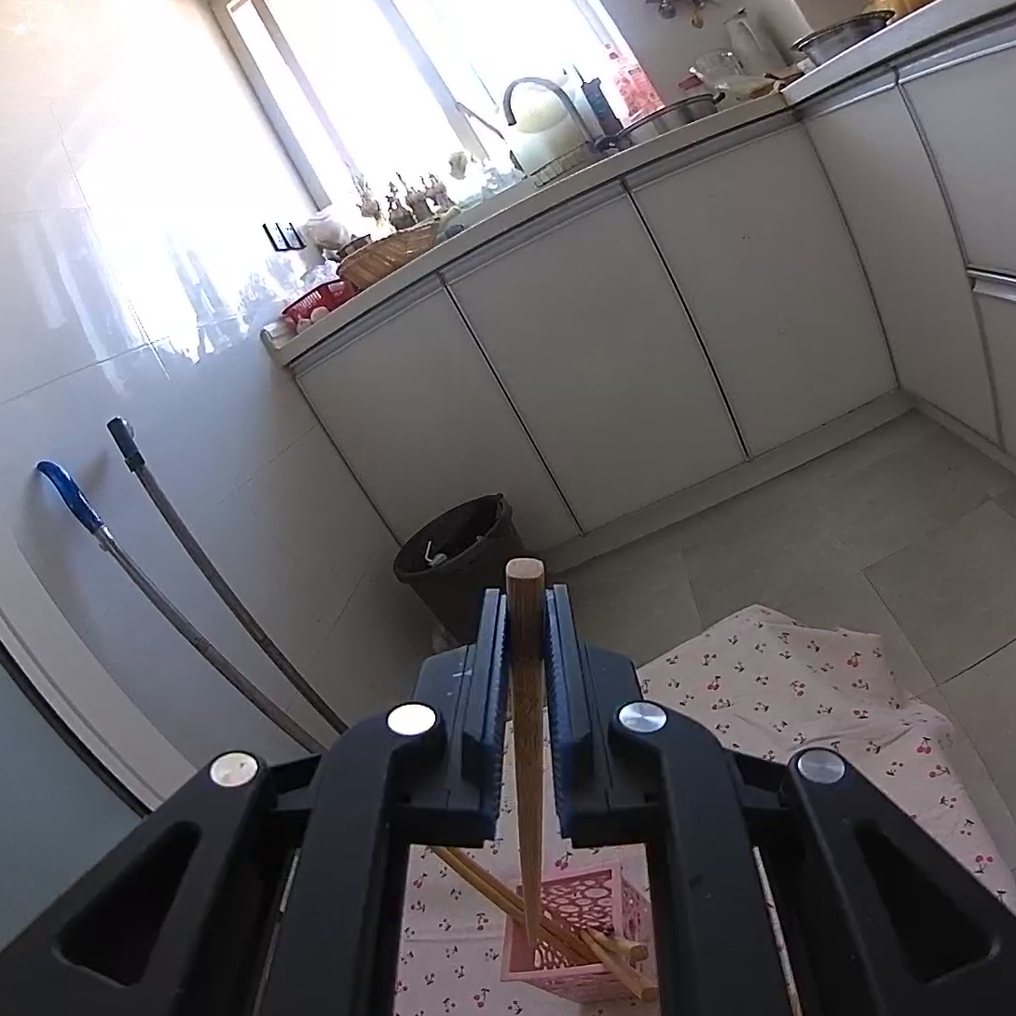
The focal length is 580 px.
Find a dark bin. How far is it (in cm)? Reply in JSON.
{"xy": [453, 597], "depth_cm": 102.7}
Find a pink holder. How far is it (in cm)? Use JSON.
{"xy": [597, 899], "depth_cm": 29.2}
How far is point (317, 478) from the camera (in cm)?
113.6
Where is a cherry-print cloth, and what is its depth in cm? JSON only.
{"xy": [774, 685], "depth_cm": 45.6}
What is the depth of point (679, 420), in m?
1.169
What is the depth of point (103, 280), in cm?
72.4
